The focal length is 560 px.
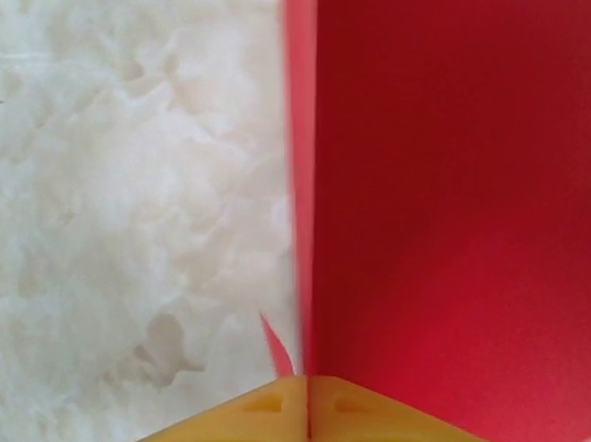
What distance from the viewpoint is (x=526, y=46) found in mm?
111

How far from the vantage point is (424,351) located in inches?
5.51

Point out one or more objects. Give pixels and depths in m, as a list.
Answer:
- red paper (494, 158): 0.119 m

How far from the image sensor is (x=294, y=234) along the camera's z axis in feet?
0.55

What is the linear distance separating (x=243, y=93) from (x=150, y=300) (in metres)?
0.10

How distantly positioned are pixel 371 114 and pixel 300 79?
0.03m

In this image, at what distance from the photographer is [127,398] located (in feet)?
0.83

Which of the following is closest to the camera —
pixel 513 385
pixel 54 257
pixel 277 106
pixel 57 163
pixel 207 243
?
pixel 513 385

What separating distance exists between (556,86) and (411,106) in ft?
0.10

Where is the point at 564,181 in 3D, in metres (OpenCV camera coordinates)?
(0.055, -0.008, 0.112)

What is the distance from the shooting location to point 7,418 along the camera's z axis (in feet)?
1.16

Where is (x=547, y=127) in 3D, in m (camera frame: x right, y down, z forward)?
(0.051, -0.019, 0.112)

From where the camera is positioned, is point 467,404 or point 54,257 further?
point 54,257

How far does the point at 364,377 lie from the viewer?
153 millimetres

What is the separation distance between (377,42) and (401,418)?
0.09 meters

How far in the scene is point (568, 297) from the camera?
117mm

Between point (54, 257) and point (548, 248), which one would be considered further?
point (54, 257)

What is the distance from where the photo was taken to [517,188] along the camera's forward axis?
0.12 m
